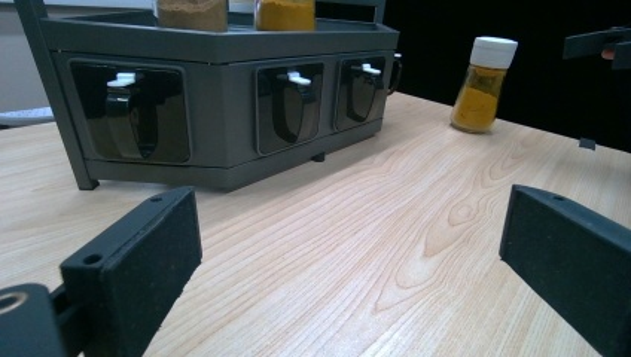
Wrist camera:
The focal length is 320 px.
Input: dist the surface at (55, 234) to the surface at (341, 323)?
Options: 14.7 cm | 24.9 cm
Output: 24.9 cm
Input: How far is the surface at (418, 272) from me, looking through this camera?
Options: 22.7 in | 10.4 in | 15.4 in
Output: 10.4 in
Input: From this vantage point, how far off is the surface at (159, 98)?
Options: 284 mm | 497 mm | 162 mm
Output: 284 mm
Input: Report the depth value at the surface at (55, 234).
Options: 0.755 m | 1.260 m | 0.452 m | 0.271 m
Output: 0.271 m
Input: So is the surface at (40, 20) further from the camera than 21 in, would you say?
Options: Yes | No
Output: No
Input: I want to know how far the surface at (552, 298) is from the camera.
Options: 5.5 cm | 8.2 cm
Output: 8.2 cm
